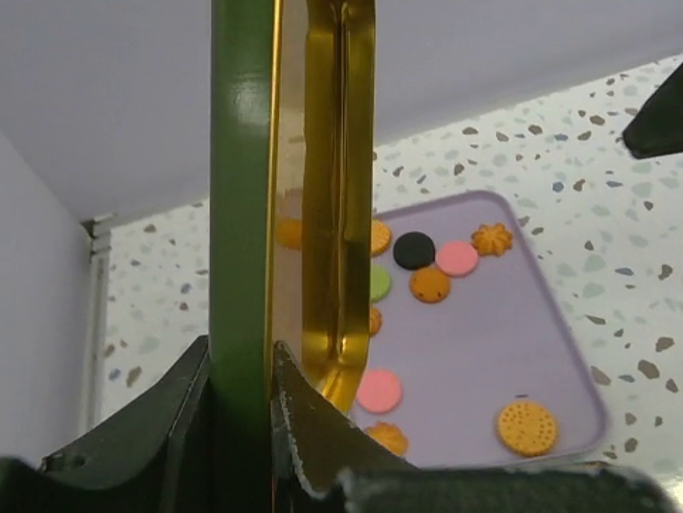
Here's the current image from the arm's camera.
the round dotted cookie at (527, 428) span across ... 48 mm
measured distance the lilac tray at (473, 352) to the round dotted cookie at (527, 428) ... 87 mm
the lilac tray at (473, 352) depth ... 535 mm
